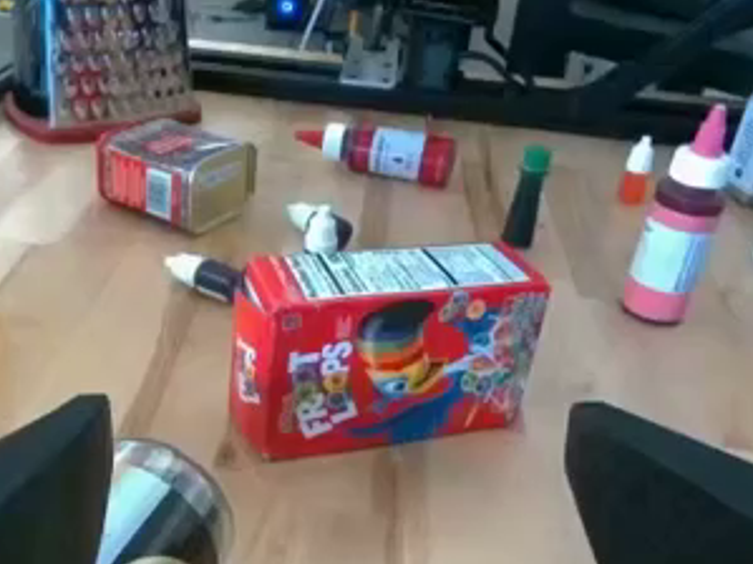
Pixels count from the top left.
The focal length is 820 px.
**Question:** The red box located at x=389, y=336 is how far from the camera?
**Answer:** About 0.297 metres.

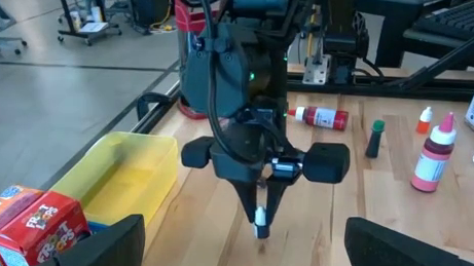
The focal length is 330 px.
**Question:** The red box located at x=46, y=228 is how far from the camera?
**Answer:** About 0.304 metres.

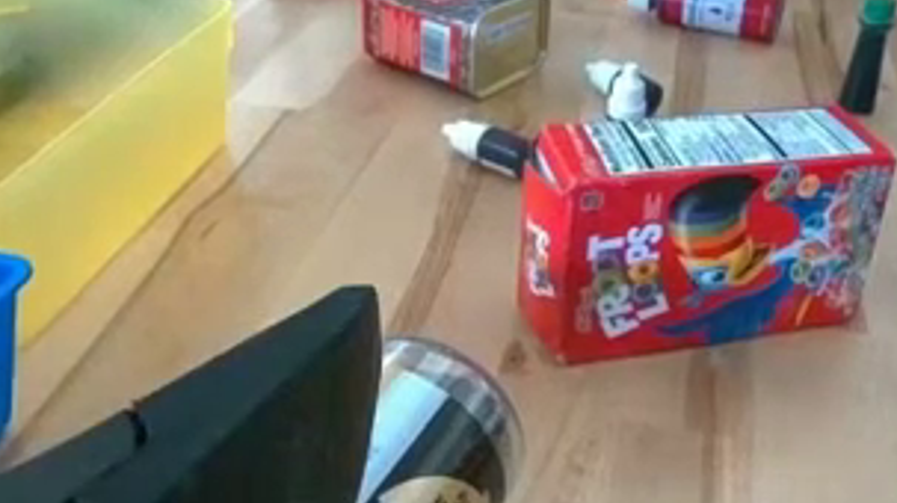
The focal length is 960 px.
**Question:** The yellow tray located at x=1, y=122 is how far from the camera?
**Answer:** About 0.392 metres.

